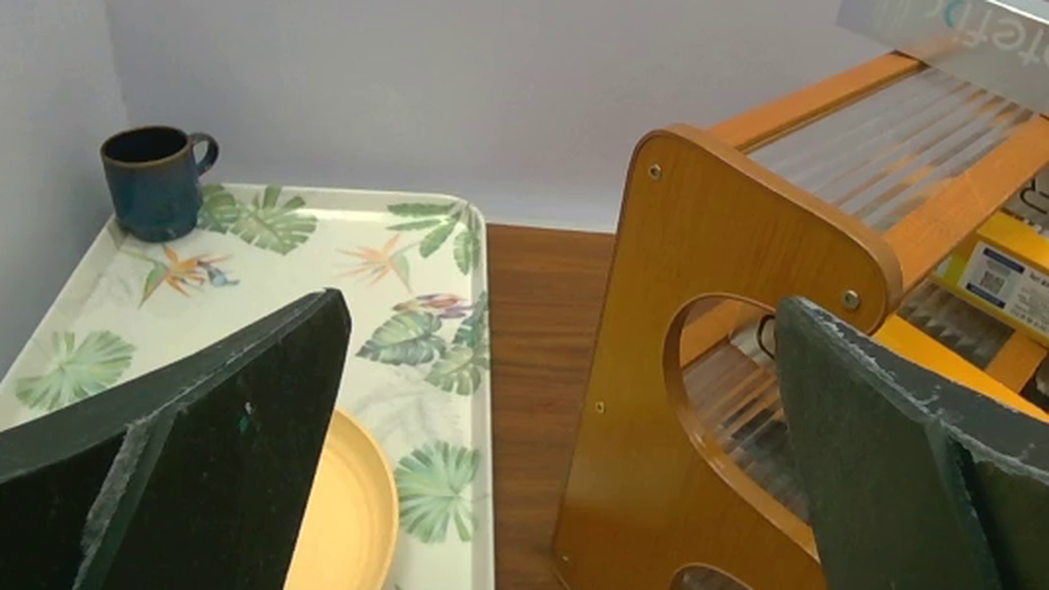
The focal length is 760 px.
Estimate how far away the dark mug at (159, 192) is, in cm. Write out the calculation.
Physical size: about 9.6 cm
Edges: (159, 126), (159, 243)
Size in the image = 243 - 126 = 117 px
Depth = focal length * physical size / size in the image = 760 * 9.6 / 117 = 62.4 cm
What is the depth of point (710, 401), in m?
0.38
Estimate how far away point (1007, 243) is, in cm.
43.9
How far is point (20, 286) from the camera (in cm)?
54.5
